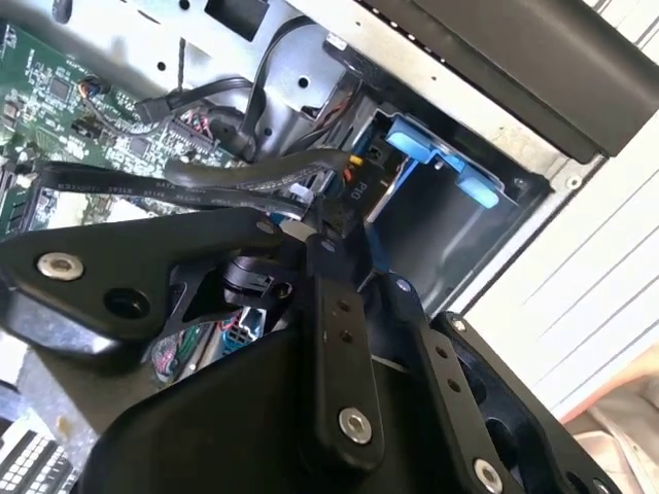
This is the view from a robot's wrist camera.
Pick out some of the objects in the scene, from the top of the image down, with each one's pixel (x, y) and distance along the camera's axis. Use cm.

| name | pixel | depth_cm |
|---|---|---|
| black cable connector | [152, 110] | 24.8 |
| green circuit board | [43, 112] | 27.3 |
| blue plastic latch | [411, 141] | 14.2 |
| blue plastic latch | [474, 184] | 14.8 |

